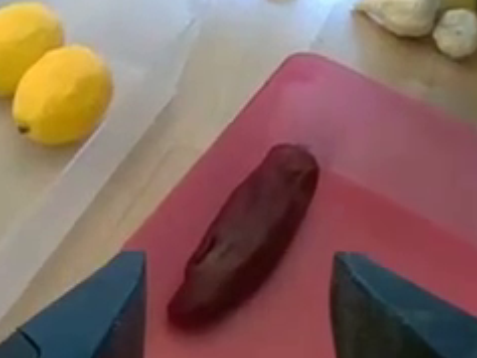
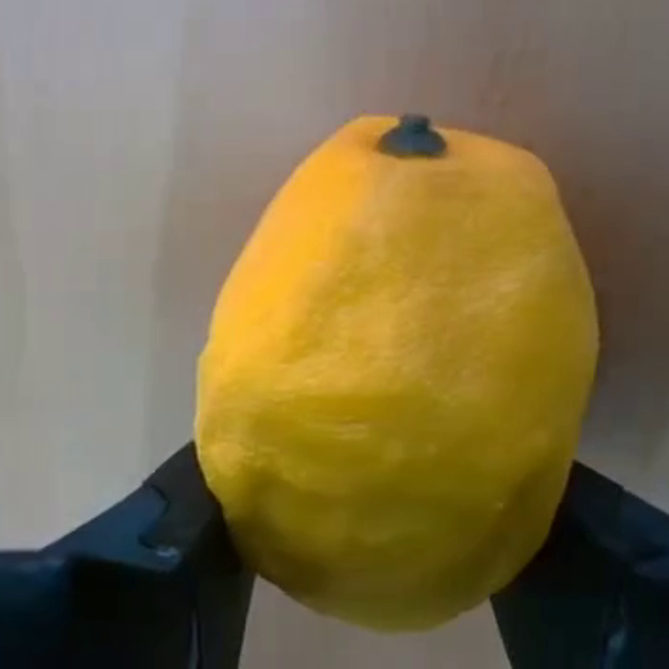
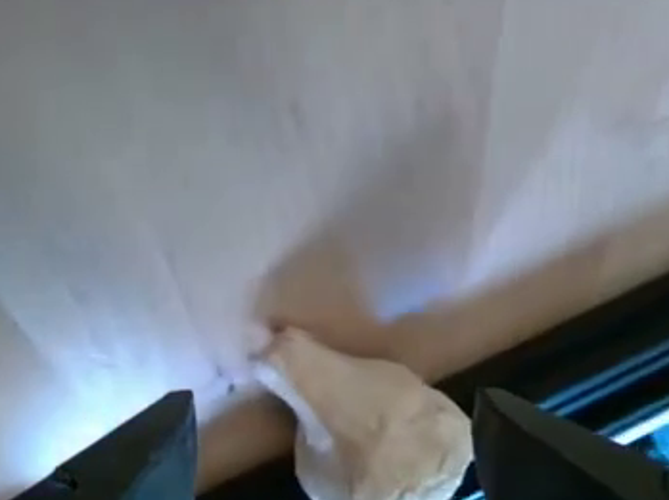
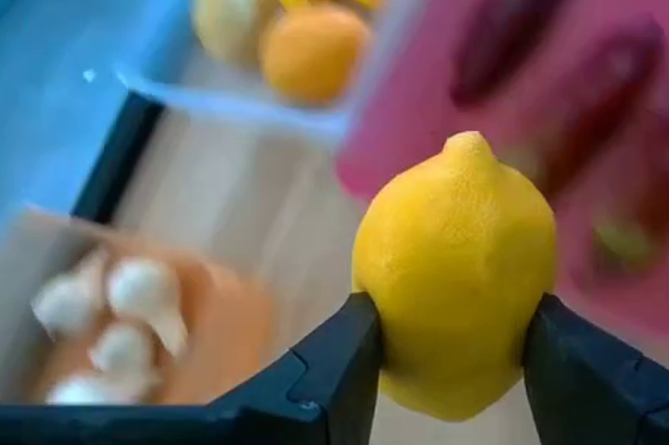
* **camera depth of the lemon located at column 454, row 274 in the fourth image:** 3.6 inches
